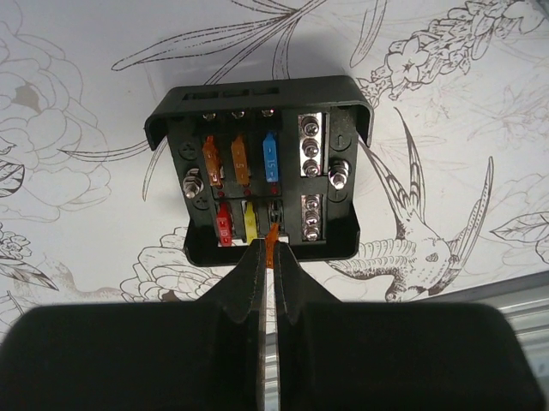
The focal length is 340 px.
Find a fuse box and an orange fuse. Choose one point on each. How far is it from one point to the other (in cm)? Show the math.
Fuse box: pixel (263, 150), depth ≈ 14.2 cm
Orange fuse: pixel (237, 147), depth ≈ 13.4 cm
Gap across the image ≈ 1.0 cm
Depth gap = 14.2 - 13.4 = 0.8 cm
Total distance = sqrt(gap across the image^2 + depth gap^2) = sqrt(1.0^2 + 0.8^2) = 1.3 cm
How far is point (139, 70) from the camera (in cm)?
14.7
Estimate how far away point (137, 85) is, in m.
0.151
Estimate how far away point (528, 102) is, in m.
0.158
